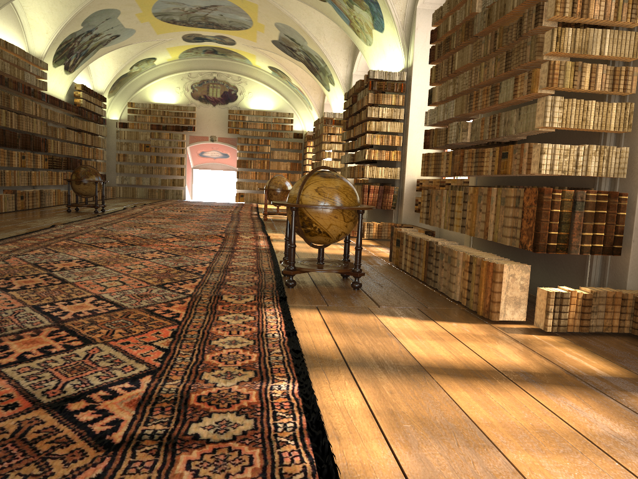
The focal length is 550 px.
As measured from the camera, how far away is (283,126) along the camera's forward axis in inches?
1143

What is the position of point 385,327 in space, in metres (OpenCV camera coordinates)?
(0.58, 0.67, 4.85)

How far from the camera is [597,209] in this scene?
5.02m

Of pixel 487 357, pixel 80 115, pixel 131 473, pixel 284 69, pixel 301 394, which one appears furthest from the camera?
pixel 284 69

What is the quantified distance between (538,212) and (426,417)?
9.01ft

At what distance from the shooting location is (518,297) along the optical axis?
5.17 meters

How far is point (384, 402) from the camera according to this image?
3.17 metres

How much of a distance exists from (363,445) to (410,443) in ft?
0.77

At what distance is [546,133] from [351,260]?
3651 mm

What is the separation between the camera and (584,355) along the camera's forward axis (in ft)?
14.1

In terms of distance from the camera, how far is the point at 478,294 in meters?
5.47

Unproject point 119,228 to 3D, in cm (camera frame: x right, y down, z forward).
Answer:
(-433, -48, 1202)

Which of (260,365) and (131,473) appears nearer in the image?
(131,473)

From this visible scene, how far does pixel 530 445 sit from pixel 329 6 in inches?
595

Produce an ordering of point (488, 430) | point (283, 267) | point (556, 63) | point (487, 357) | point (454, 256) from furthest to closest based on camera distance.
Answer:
point (283, 267) → point (454, 256) → point (556, 63) → point (487, 357) → point (488, 430)

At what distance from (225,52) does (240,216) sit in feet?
42.1

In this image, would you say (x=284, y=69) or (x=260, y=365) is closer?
(x=260, y=365)

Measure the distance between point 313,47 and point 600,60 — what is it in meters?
15.9

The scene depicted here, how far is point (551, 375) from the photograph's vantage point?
3781mm

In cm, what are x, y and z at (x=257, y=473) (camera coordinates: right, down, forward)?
(-25, 92, 229)

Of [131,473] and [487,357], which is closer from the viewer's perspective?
[131,473]

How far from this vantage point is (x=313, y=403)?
3.03 metres

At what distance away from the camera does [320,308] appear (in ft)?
18.0
